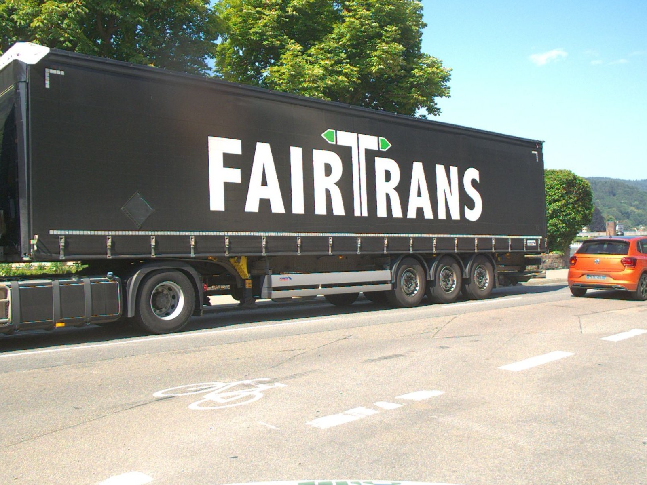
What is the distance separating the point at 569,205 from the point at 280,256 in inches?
800

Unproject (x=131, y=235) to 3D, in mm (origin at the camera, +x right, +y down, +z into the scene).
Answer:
(-2922, -109, 9878)

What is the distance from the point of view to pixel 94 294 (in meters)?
9.46

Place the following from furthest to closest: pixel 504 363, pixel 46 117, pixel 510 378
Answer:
1. pixel 46 117
2. pixel 504 363
3. pixel 510 378

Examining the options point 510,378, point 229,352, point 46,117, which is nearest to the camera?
point 510,378

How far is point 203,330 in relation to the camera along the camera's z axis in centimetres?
1071

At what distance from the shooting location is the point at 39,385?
6.65m

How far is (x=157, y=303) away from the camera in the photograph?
413 inches

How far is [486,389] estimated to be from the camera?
264 inches

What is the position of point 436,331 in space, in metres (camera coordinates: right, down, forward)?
(1.80, 1.36, 10.45)

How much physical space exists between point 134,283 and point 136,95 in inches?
107

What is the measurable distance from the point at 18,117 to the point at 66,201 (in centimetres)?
129

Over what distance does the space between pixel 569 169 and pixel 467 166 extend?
15.4 m

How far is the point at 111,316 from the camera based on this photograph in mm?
9679

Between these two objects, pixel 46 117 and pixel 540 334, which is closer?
pixel 46 117

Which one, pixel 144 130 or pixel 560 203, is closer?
pixel 144 130

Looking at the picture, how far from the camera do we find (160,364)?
25.3 ft

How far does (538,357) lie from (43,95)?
747cm

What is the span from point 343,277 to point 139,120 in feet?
16.5

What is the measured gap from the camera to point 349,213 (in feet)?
42.5

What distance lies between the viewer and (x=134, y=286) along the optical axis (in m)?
9.96

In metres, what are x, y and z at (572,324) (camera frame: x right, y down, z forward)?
(4.13, 1.30, 10.91)

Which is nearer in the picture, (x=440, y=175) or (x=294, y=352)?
(x=294, y=352)
